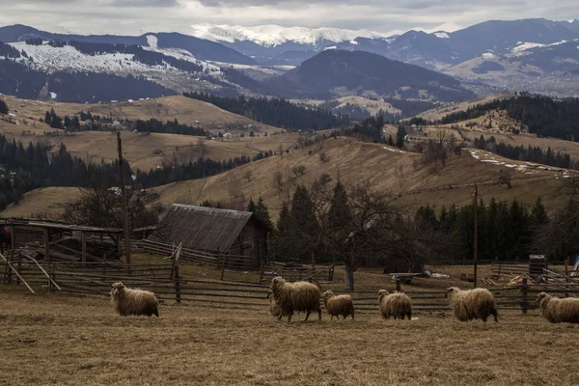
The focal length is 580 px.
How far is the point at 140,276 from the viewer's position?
29.8 meters

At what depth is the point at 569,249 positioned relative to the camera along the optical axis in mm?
58750

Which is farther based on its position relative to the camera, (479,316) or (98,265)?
(98,265)

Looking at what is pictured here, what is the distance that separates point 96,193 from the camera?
5247 cm

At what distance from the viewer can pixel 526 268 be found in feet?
173

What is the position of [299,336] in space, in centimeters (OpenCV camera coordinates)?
(31, 439, 1791)

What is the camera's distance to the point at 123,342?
1652 cm

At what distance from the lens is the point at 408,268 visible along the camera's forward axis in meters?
52.6

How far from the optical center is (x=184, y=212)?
174 feet

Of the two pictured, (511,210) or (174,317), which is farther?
(511,210)

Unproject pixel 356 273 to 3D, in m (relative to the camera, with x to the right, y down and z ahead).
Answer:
(5.73, 6.88, 49.88)

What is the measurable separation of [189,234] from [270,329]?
32.2m

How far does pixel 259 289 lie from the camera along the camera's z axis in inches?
1361

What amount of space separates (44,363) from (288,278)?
2718 centimetres

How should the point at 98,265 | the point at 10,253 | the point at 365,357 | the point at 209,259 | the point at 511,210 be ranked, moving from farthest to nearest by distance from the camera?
1. the point at 511,210
2. the point at 209,259
3. the point at 98,265
4. the point at 10,253
5. the point at 365,357

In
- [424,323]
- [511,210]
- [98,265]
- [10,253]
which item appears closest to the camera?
[424,323]

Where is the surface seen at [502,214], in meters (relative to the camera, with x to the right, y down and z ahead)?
(26.54, 2.71, 72.88)

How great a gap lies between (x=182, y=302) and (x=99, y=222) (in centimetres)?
2677

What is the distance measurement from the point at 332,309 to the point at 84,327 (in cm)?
910

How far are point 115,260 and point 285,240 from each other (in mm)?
13754

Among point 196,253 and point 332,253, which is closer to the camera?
point 332,253

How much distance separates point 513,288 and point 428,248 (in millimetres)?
16378

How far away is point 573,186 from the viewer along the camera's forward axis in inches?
1843
